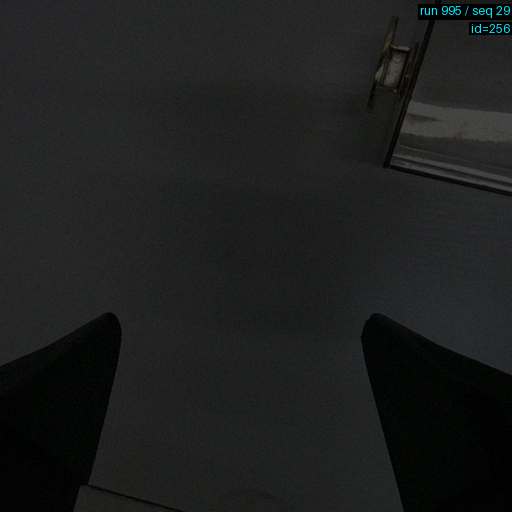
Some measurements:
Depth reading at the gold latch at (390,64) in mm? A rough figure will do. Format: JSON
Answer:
{"estimate_mm": 180}
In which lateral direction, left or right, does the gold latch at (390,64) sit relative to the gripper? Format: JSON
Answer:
{"estimate": "right"}
